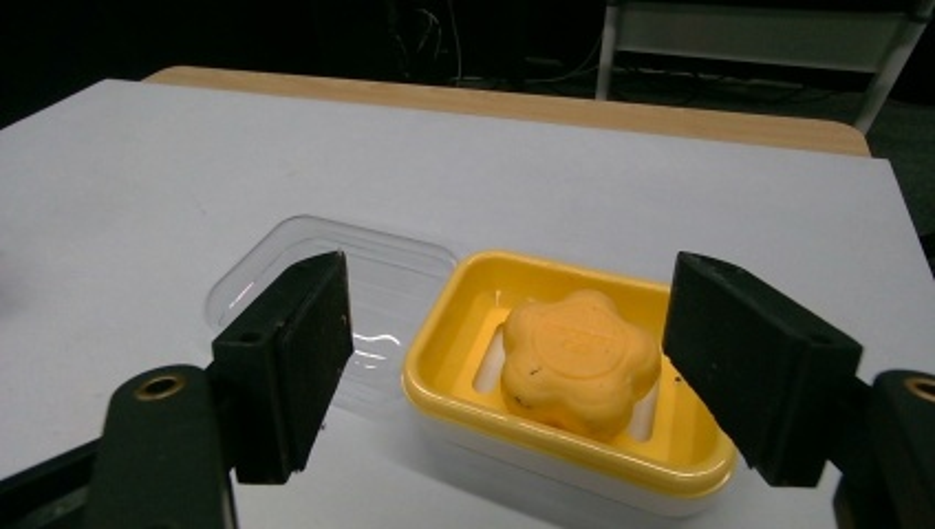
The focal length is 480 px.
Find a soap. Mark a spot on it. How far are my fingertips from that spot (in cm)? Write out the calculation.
Where the fingertips would meet: at (504, 292), depth ≈ 11.2 cm
Soap: at (581, 360), depth ≈ 18.3 cm
Ahead = object depth - fingertip depth = 18.3 - 11.2 = 7.1 cm
Right of the fingertips ≈ 3.5 cm
Down from the fingertips ≈ 3.0 cm
Distance = sqrt(ahead^2 + right^2 + down^2) = sqrt(7.1^2 + 3.5^2 + 3.0^2) = 8.5 cm
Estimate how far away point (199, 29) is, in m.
1.126
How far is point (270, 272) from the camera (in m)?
0.302
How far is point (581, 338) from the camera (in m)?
0.190
